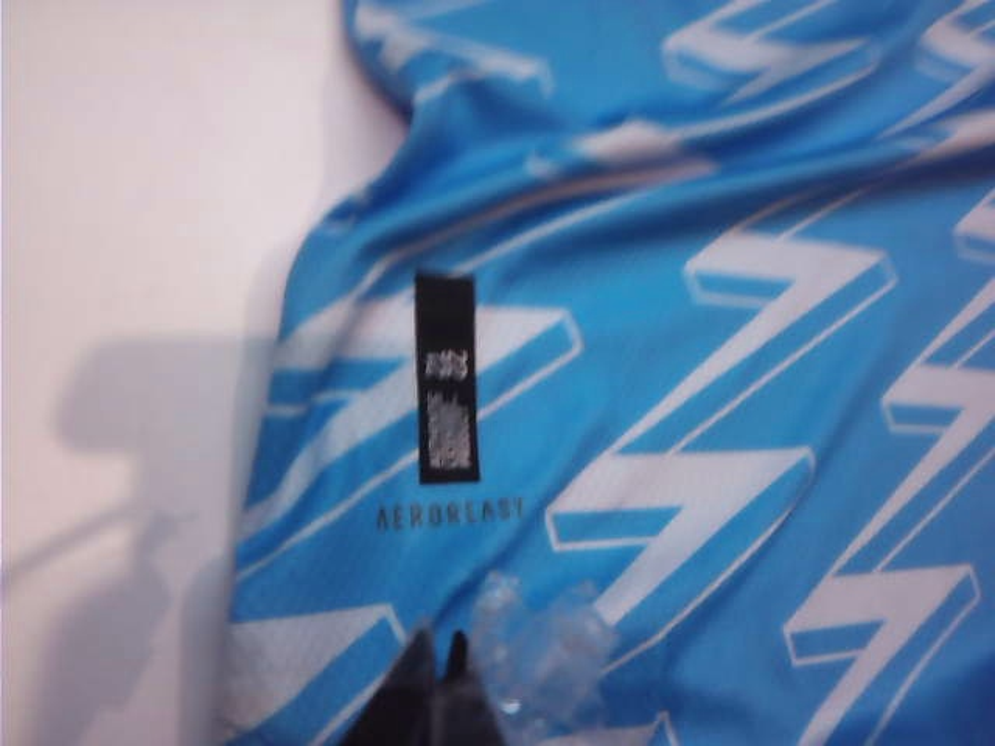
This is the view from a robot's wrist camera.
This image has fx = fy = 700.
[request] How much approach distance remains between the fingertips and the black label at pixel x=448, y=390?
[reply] Around 3.4 inches.
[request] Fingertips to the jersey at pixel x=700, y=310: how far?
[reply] Around 6.0 inches.
